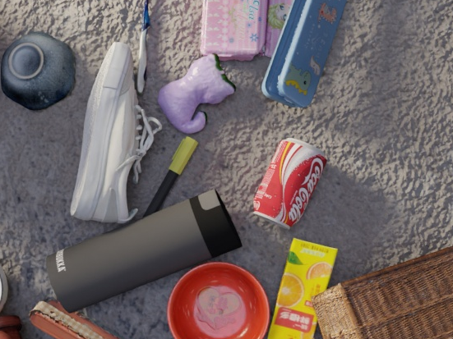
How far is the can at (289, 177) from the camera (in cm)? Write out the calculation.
Edge pixels: (307, 142), (271, 220)
Real size across the view ~ 10.9 cm
Size in pixels = sqrt((307 - 271)**2 + (220 - 142)**2) = 86 px
Focal length ~ 750 px
Depth = focal length * real size / size in pixels = 750 * 10.9 / 86 = 95.1 cm
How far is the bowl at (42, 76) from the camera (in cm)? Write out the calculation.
Edge pixels: (38, 32), (38, 110)
Real size across the view ~ 10.7 cm
Size in pixels = 110 - 32 = 78 px
Depth = focal length * real size / size in pixels = 750 * 10.7 / 78 = 102.9 cm
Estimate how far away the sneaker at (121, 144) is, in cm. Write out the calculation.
Edge pixels: (124, 42), (88, 220)
Real size across the view ~ 24.0 cm
Size in pixels = sqrt((124 - 88)**2 + (220 - 42)**2) = 182 px
Depth = focal length * real size / size in pixels = 750 * 24.0 / 182 = 98.9 cm
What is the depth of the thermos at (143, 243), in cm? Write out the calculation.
Edge pixels: (52, 289), (230, 216)
Real size across the view ~ 24.9 cm
Size in pixels = sqrt((230 - 52)**2 + (289 - 216)**2) = 192 px
Depth = focal length * real size / size in pixels = 750 * 24.9 / 192 = 97.3 cm
